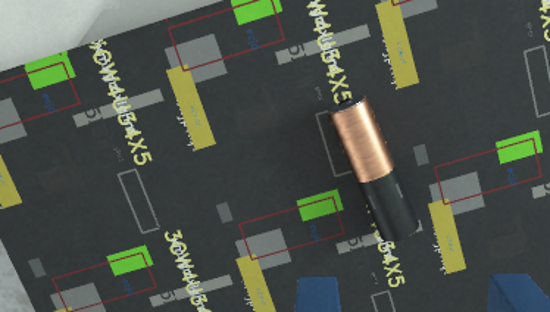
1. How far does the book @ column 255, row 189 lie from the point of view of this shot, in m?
0.215 meters
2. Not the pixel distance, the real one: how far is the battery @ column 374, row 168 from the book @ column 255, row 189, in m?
0.044 meters
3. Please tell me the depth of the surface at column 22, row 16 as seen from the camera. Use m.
0.212 meters
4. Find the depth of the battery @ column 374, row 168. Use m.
0.196 meters
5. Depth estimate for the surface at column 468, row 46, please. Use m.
0.198 meters
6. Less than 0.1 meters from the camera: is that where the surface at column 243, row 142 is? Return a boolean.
false
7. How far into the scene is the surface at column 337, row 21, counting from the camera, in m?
0.197 meters
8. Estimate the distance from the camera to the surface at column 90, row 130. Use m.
0.210 meters
